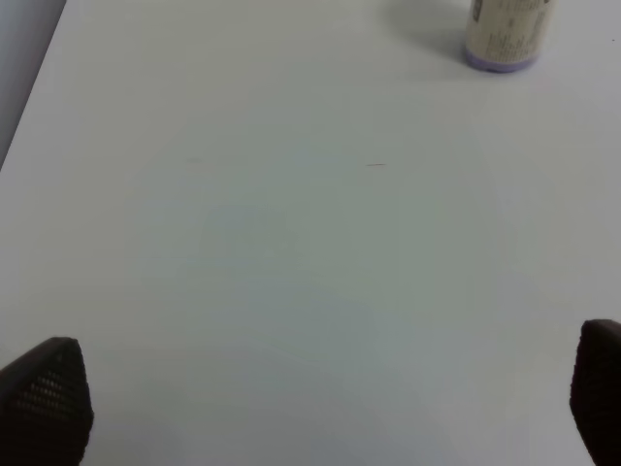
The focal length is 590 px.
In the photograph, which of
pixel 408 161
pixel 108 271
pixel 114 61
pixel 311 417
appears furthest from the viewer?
pixel 114 61

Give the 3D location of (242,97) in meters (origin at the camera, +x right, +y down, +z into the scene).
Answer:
(-0.059, -0.113, 0.490)

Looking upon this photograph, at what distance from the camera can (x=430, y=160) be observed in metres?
0.45

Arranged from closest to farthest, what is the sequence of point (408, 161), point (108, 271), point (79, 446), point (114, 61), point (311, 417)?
point (79, 446) < point (311, 417) < point (108, 271) < point (408, 161) < point (114, 61)

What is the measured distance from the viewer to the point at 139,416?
351 mm

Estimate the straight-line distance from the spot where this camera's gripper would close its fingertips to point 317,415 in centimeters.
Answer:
24.1

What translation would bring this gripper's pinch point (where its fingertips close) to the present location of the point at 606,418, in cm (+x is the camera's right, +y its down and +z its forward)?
(4.9, 0.5, -1.3)

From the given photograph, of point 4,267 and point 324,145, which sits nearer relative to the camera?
point 4,267

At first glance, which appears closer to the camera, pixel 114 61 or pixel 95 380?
pixel 95 380

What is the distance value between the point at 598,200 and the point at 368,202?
162 mm

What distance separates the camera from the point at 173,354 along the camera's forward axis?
14.61 inches

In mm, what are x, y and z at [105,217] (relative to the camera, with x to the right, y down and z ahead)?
(-150, -12, 429)

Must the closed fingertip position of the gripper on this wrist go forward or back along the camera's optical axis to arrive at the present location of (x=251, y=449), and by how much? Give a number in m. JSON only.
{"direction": "forward", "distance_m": 0.219}

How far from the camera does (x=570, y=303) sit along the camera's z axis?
1.248 feet

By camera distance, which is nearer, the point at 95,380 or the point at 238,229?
the point at 95,380

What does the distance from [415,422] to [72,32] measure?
447 mm

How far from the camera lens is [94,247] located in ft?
1.36

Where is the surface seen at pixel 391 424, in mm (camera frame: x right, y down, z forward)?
(45, 110, 344)

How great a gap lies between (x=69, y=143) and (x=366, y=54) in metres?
0.26

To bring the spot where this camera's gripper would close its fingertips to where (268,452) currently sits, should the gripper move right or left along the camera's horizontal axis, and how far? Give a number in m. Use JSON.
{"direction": "left", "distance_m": 0.029}

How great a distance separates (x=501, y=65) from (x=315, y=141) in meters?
0.16

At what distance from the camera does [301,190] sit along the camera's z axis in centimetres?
43.6

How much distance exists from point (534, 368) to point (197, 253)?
0.23 m

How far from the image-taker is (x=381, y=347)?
0.37 metres

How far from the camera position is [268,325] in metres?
0.38

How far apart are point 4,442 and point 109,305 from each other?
310 mm

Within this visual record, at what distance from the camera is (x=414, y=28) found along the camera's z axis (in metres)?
0.53
